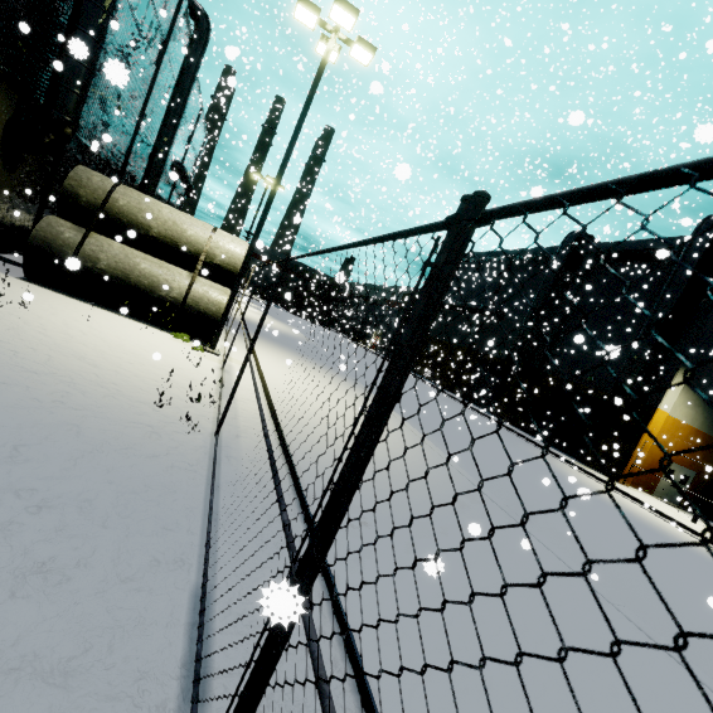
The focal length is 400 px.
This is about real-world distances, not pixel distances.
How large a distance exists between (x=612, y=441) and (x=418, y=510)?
82.8 ft

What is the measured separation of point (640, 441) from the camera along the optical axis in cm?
2445

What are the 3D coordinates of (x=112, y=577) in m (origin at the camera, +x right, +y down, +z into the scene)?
(-1.87, 1.70, 2.94)

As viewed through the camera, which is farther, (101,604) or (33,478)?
(33,478)

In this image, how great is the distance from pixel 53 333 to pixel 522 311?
37.5 meters

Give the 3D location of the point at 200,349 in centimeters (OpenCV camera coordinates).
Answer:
(-468, -19, 1190)

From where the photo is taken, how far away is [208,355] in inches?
463

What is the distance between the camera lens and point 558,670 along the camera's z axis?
13.2 feet

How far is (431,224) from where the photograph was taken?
5.69 feet

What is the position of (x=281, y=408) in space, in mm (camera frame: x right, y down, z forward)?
(-1704, 1192, 8972)

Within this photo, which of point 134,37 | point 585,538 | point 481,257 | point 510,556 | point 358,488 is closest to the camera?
point 358,488

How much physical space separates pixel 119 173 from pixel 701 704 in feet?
90.8

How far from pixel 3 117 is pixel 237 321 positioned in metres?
14.0

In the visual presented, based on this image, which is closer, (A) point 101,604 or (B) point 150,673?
(B) point 150,673

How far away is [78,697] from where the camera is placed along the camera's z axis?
2101mm

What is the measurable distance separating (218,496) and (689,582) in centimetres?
1251

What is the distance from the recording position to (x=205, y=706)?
235 cm

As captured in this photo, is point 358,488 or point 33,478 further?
point 33,478

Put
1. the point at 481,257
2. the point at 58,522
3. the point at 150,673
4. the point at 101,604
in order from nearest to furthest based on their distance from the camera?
the point at 150,673
the point at 101,604
the point at 58,522
the point at 481,257

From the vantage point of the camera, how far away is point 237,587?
3.40 metres

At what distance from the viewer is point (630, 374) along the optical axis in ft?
82.2

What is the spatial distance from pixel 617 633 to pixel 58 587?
6.53m

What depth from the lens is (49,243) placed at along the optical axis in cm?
1106
